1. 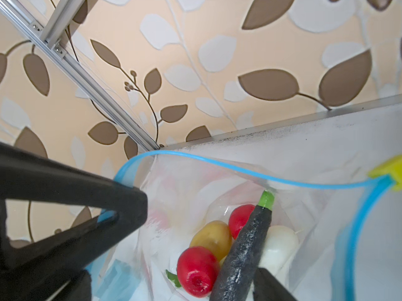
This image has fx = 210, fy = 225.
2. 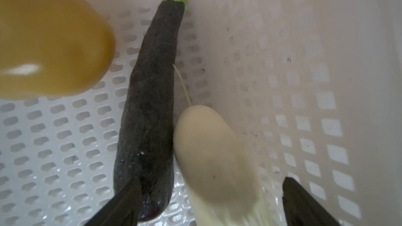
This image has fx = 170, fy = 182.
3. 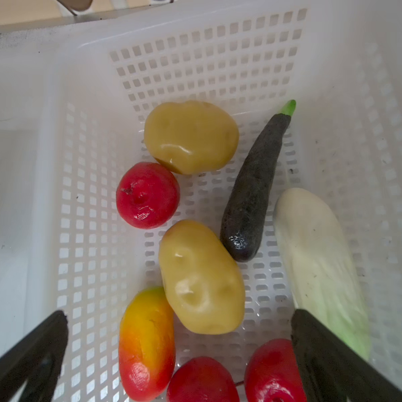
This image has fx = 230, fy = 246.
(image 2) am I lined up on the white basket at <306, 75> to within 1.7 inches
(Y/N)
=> N
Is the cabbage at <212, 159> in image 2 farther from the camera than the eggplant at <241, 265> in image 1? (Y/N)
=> N
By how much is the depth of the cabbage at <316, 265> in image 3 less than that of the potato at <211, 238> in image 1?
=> 6.4 inches
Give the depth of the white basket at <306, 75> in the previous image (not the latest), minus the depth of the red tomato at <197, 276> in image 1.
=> -7.8 inches
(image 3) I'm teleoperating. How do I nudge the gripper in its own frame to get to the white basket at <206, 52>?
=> right: 1.0 inches; up: 4.1 inches; forward: 6.6 inches
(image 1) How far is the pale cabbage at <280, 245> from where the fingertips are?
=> 9.0 inches
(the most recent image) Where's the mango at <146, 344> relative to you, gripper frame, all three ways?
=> left: 1.0 inches; down: 3.8 inches; forward: 2.0 inches
